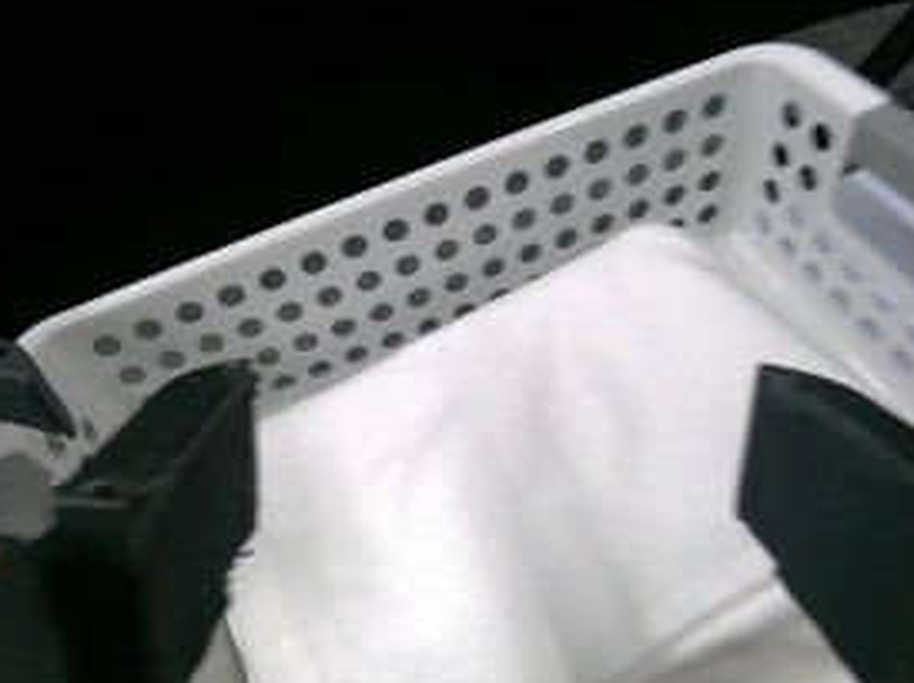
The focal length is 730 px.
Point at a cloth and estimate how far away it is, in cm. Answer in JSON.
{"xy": [523, 436], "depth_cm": 20.8}
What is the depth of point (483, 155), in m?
0.230
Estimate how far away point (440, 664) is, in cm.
18.9
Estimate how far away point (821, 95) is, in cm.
21.7
